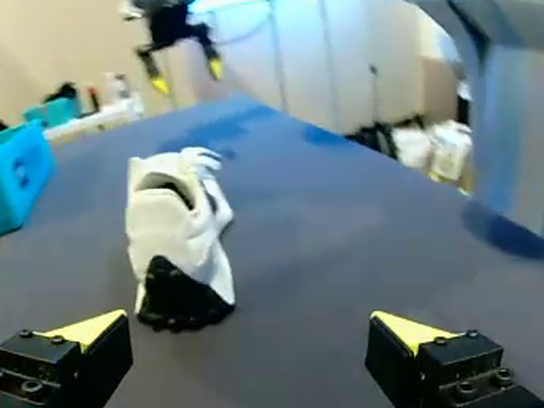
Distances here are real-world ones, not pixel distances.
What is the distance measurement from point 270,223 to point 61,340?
0.35 m

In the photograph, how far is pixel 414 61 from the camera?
8.943 ft

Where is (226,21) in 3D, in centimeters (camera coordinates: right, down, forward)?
(-31.1, -128.9, 211.0)

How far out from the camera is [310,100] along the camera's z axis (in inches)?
99.27

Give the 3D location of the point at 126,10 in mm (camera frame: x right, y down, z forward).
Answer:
(-254, -342, 481)

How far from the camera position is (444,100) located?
8.985 feet

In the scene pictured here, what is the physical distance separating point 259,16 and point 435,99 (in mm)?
1823

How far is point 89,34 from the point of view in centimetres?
196.2

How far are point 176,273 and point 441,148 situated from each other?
2.27 m

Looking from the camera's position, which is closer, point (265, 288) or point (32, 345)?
point (32, 345)

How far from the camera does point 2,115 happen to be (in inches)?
80.50

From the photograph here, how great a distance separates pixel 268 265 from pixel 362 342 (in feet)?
0.44

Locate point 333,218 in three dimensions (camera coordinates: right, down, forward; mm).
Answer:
(76, 18, 410)

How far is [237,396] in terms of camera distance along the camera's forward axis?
0.21m

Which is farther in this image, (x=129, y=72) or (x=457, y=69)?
(x=457, y=69)

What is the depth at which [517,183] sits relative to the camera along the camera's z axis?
0.57 m

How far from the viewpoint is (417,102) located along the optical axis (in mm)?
2926

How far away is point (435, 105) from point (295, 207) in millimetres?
3014

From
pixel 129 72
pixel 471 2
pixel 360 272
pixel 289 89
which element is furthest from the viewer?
pixel 289 89

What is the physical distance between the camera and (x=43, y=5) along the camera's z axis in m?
1.77

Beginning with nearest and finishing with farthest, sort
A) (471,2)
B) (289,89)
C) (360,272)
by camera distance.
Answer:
1. (360,272)
2. (471,2)
3. (289,89)

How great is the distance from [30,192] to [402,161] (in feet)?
7.75

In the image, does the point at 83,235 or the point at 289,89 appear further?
the point at 289,89
